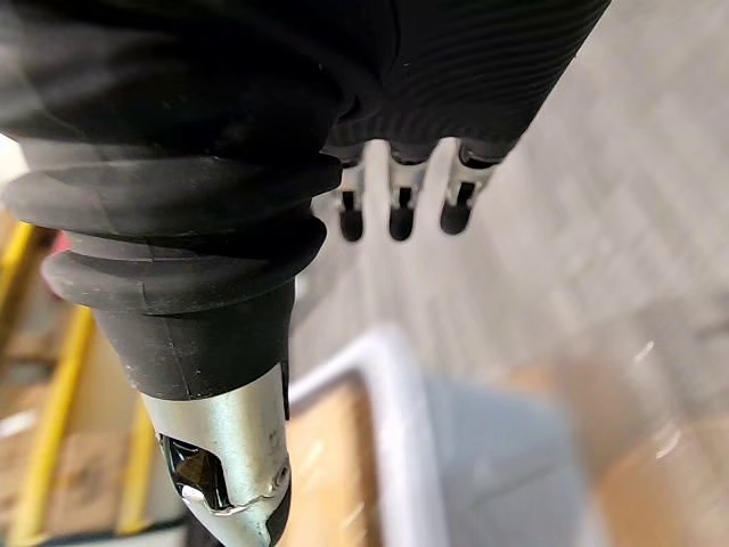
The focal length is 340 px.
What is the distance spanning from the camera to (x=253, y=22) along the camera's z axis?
1.81 inches

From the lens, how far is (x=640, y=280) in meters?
0.545

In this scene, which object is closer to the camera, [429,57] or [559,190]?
[429,57]

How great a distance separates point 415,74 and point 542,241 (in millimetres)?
713

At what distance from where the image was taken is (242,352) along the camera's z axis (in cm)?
7.4

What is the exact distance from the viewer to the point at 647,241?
54.4 centimetres

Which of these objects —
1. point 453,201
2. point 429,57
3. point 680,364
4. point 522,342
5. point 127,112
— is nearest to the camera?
point 127,112

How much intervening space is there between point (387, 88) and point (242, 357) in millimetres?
66

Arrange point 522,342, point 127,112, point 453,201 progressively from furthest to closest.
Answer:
1. point 522,342
2. point 453,201
3. point 127,112

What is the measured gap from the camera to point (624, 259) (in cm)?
56.6

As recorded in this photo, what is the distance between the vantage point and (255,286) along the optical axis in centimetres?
6.3

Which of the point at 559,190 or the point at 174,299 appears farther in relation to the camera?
the point at 559,190

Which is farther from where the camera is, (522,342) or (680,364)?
(522,342)

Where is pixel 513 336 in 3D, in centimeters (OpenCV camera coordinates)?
(32.5, 10.1, 71.2)

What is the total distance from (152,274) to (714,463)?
2.263 ft

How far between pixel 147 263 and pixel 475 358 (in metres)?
0.804

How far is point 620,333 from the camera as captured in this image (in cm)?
55.8

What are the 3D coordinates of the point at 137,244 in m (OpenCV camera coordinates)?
(-0.036, -0.007, 0.057)

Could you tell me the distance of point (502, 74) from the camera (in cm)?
7.6

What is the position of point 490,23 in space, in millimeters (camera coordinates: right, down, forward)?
(25, -49, 63)

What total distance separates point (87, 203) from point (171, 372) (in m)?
0.037

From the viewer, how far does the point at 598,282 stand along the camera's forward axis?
595mm
